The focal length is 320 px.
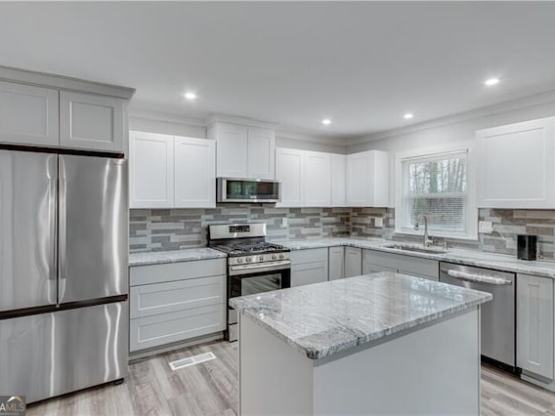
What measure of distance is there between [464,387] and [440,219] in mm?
2530

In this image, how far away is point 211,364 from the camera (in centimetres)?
289

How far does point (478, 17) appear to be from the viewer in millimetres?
1734

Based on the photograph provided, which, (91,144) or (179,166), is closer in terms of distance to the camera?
(91,144)

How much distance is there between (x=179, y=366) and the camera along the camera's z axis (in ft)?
9.38

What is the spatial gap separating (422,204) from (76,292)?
12.8 feet

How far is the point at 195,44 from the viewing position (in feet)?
6.67

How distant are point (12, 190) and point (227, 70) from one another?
1.74m

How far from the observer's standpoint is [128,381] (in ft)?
8.64

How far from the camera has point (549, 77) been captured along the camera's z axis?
257 cm

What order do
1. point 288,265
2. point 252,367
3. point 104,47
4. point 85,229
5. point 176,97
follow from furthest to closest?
1. point 288,265
2. point 176,97
3. point 85,229
4. point 104,47
5. point 252,367

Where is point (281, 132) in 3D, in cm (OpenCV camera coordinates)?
(7, -107, 452)

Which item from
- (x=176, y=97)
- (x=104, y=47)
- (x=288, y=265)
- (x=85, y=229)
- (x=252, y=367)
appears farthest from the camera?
(x=288, y=265)

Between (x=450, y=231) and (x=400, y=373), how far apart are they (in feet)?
9.11

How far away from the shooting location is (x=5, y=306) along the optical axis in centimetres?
220

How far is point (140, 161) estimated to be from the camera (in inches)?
126

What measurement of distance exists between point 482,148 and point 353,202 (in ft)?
6.16

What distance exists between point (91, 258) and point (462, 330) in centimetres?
257

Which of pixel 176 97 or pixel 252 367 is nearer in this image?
pixel 252 367

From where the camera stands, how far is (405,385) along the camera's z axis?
60.0 inches

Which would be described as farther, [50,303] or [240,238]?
[240,238]

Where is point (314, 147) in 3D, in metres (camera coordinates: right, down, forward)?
(0.57, -0.93, 4.91)

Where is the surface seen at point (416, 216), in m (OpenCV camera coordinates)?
(1.86, 0.11, 4.25)
